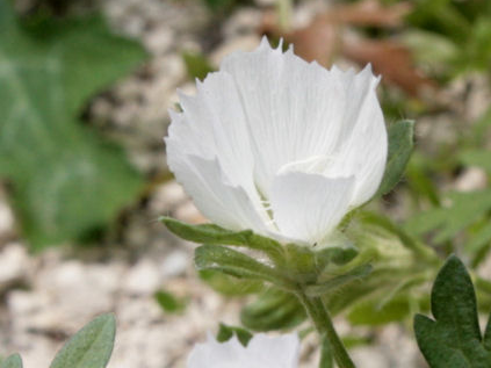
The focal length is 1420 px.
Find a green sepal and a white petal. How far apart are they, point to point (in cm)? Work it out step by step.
Green sepal: at (222, 236), depth: about 22.8 cm
White petal: at (216, 156), depth: about 22.5 cm
Difference across the image: about 1.3 cm
Depth difference = 22.8 - 22.5 = 0.3 cm
Distance = sqrt(difference across the image^2 + depth difference^2) = sqrt(1.3^2 + 0.3^2) = 1.3 cm
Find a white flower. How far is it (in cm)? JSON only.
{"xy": [279, 145], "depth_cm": 24.6}
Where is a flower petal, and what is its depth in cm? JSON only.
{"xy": [287, 107], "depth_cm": 24.5}
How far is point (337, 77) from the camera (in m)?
0.243
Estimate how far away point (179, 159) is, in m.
0.232
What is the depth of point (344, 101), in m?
0.243
